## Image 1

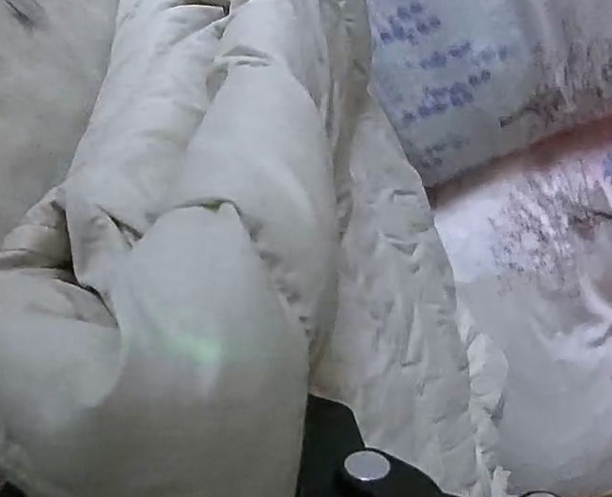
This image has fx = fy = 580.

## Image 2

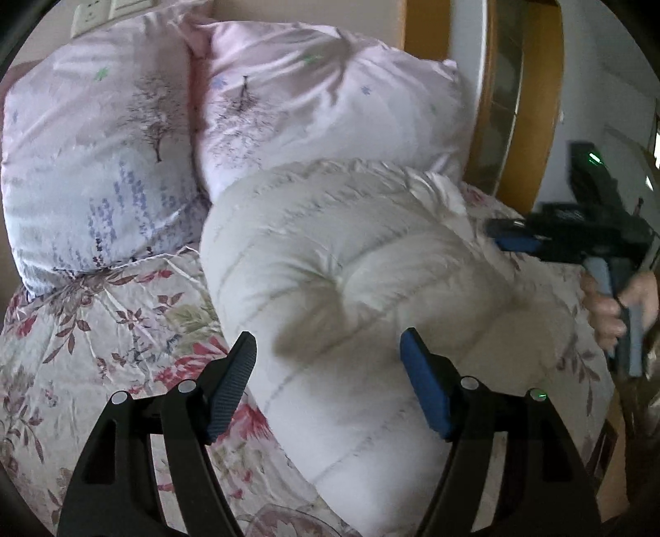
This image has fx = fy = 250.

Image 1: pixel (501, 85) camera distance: 0.369 metres
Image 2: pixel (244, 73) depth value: 0.259 metres
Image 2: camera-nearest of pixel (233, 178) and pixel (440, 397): pixel (440, 397)
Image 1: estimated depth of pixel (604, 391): 0.524 metres
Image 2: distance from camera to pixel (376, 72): 0.319 metres
